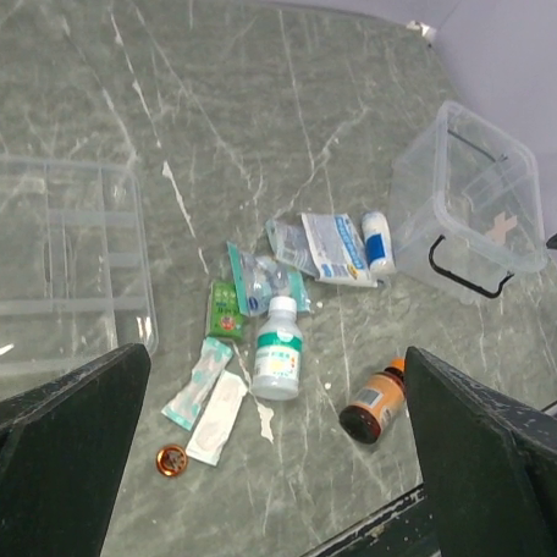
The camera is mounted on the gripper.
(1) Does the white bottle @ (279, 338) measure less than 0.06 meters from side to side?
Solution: yep
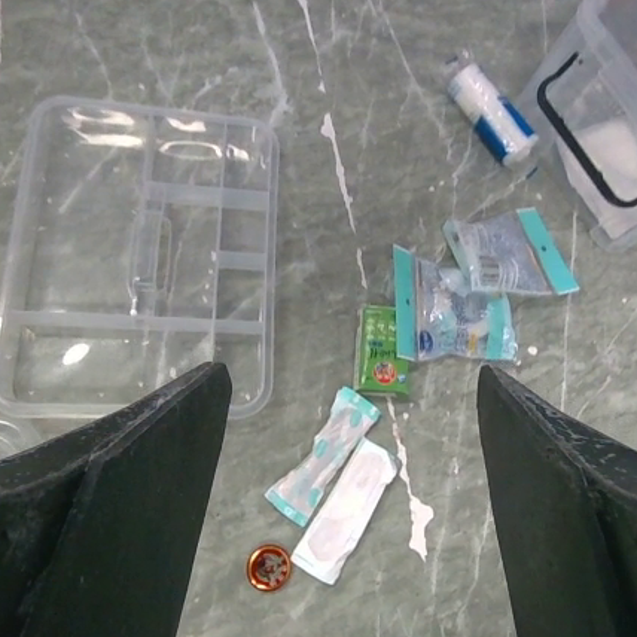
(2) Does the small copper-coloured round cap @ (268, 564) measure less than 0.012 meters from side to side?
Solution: nope
